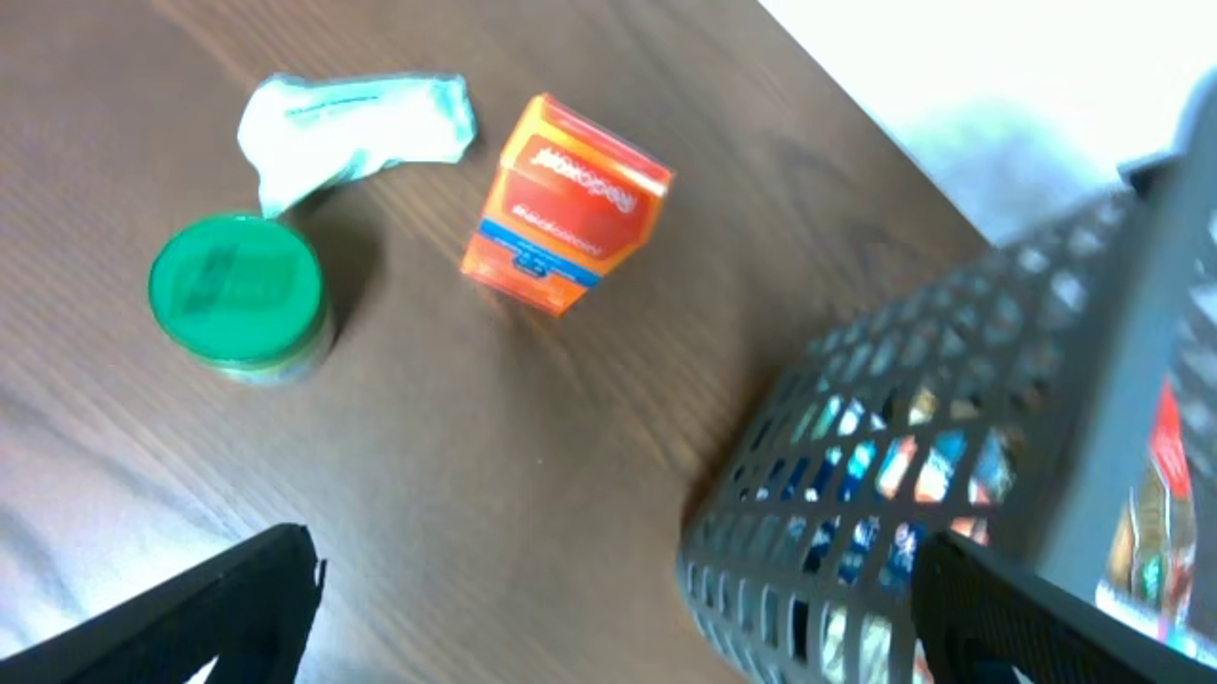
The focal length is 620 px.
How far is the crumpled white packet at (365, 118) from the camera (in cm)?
35.3
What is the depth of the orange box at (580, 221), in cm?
27.9
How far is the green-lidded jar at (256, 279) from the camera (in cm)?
26.1
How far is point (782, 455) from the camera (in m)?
0.336
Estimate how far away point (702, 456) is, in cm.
41.3
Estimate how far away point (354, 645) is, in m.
0.324
